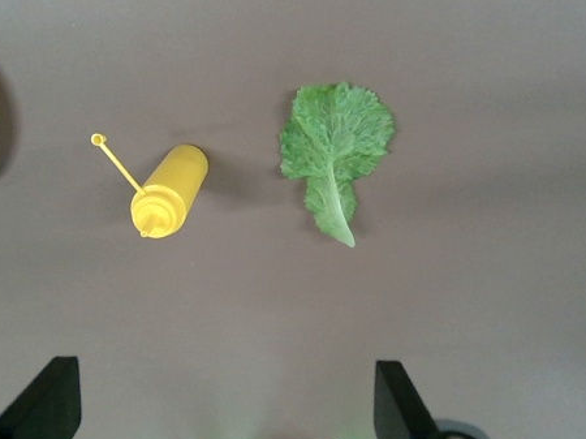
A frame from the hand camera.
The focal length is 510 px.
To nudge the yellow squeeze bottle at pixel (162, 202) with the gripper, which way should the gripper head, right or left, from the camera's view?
left
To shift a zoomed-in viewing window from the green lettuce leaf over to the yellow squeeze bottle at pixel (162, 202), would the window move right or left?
left
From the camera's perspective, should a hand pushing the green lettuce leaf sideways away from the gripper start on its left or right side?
left
